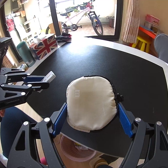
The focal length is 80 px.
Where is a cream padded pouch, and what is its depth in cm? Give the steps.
Position in the image: (91, 103)
Endpoints: (67, 105), (116, 103)
Size in the image = √((116 - 67)² + (105 - 103)²) = 49 px
Physical size ≈ 6.8 cm
Depth = focal length × physical size / size in the image = 80 × 6.8 / 49 = 11.1 cm
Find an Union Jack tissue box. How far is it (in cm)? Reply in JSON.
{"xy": [45, 47], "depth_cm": 37.6}
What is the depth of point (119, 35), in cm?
124.8
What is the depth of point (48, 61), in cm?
36.0
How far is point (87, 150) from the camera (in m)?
0.44
